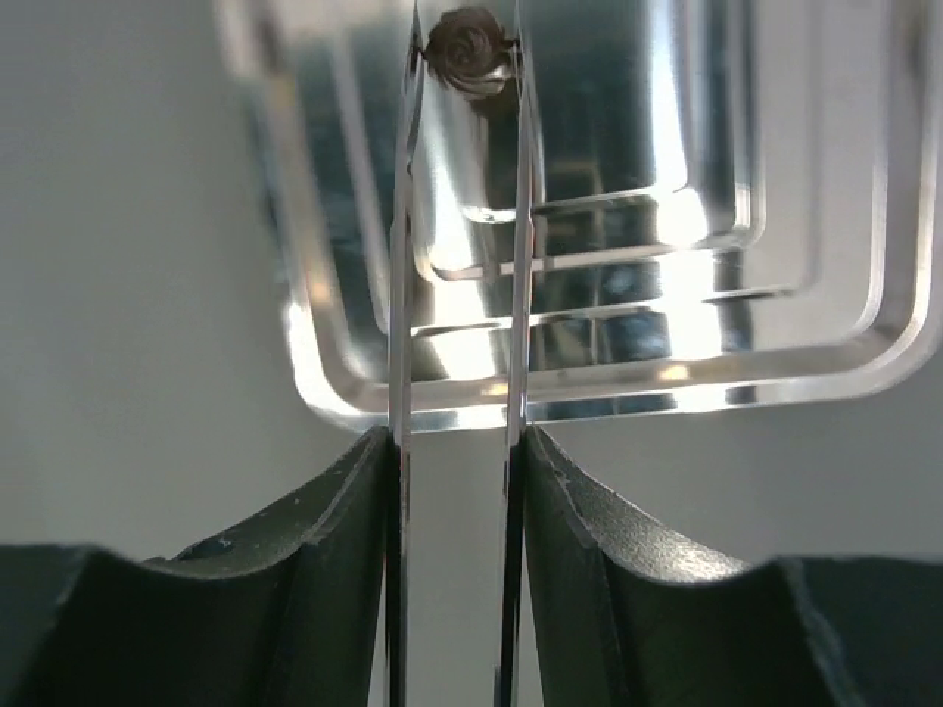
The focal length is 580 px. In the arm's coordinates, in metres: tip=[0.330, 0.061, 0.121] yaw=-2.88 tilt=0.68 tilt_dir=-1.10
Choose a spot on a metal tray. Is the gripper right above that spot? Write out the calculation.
Metal tray: pixel (738, 251)
Where the gripper would land: (499, 354)
Offset right in the picture ≈ 0.093 m
Offset up in the picture ≈ 0.046 m
Picture right, in the arm's axes = (cos(yaw), sin(yaw)) = (cos(-2.88), sin(-2.88)) = (-0.966, -0.259)
Picture up, in the arm's axes = (-sin(yaw), cos(yaw)) = (0.259, -0.966)
Move = offset right * picture right + offset up * picture up = 0.093 * (-0.966, -0.259) + 0.046 * (0.259, -0.966) = (-0.078, -0.069) m
Goal = tip + move = (0.330, 0.061) + (-0.078, -0.069) = (0.252, -0.008) m
Distance to move = sqrt((-0.078)^2 + (-0.069)^2) = 0.104 m
Lined up (within 0.02 m)? 0.104 >= 0.02, so no
